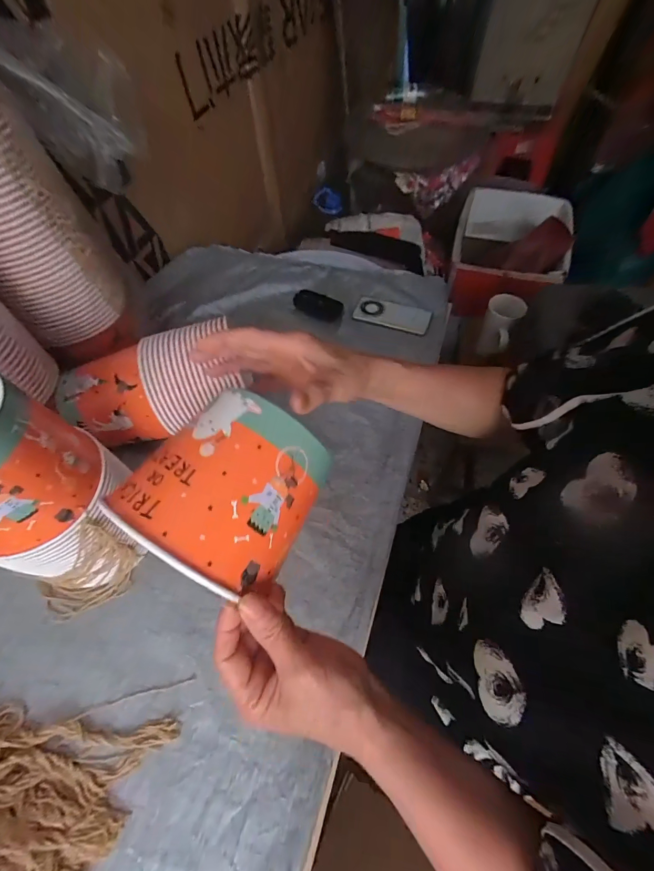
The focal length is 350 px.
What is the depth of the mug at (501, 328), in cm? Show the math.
Edges: (509, 294), (489, 356)
Actual size ~ 16.4 cm
Size in the image = sqrt((509 - 489)**2 + (356 - 294)**2) = 65 px
Depth = focal length * actual size / size in the image = 350 * 16.4 / 65 = 88.3 cm
